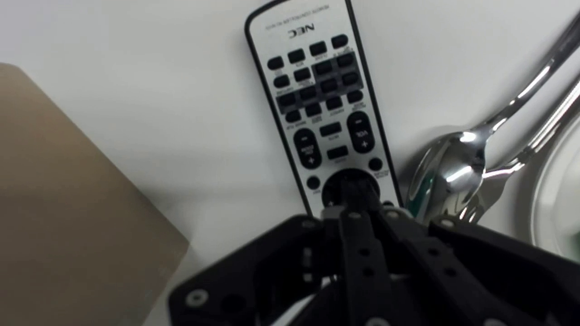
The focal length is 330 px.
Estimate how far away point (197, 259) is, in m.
0.212
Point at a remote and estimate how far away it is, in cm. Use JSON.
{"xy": [323, 122], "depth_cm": 16.7}
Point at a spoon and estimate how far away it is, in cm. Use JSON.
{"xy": [448, 174], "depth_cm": 17.7}
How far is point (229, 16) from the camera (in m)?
0.171
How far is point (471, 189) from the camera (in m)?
0.181
